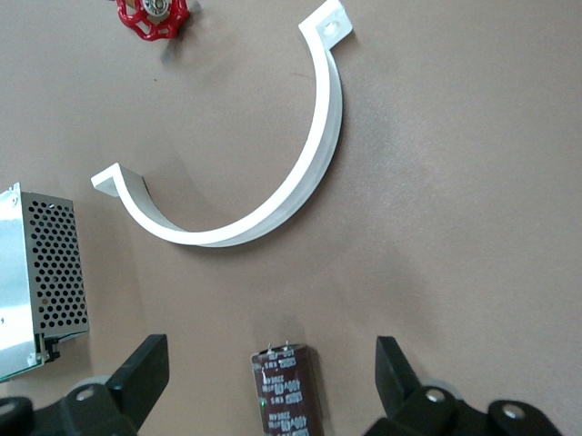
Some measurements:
### To put the red valve on the opposite side of the capacitor in the camera's view, should it be moved right or left?
[A] left [B] right
[B] right

### Interpolating halfway from the capacitor toward the red valve, is the new point to the left or right of where you started?
[A] right [B] left
[B] left

### A scanner reads this picture one horizontal line at a time, beginning with the top line. Which of the red valve or the capacitor does it reach first?
[A] the capacitor [B] the red valve
[B] the red valve

### Is the claim 'the red valve is nearer the camera than the capacitor' true?
[A] yes [B] no
[B] no

